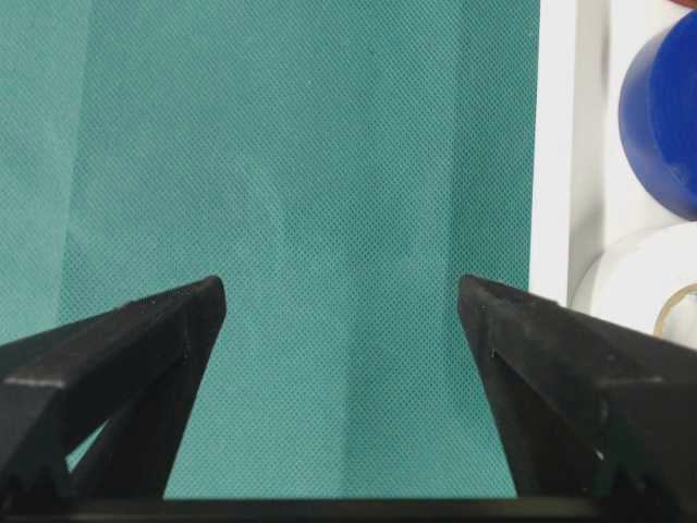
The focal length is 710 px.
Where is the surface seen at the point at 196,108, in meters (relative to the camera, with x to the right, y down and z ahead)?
(-0.047, -0.052, 0.227)

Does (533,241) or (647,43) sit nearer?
(533,241)

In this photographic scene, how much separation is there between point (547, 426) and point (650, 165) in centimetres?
14.0

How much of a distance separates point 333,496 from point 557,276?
3.89 inches

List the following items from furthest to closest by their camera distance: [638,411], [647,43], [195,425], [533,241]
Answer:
[647,43], [195,425], [533,241], [638,411]

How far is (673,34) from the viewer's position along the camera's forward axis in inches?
8.94

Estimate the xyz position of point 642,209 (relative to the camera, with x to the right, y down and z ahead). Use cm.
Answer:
(10.2, -2.1, 24.3)

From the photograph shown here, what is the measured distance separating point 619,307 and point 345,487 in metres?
0.103

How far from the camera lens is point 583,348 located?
102mm

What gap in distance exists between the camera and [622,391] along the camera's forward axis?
8.6 centimetres

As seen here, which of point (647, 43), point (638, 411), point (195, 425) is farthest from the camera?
point (647, 43)

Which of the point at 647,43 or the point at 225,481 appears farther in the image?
the point at 647,43

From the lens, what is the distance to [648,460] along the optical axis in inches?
3.06

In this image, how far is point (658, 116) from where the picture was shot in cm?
22.4

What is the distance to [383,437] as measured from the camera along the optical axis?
22.9cm

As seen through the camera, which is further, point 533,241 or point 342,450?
point 342,450

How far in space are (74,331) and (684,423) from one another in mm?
88

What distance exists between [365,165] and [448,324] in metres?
0.059

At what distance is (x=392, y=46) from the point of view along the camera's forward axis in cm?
23.6

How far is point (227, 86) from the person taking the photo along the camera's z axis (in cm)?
22.9

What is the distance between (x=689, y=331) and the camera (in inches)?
9.51

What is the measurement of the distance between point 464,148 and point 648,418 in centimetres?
16.8

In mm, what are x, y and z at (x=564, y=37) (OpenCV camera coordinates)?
(62, -66, 200)
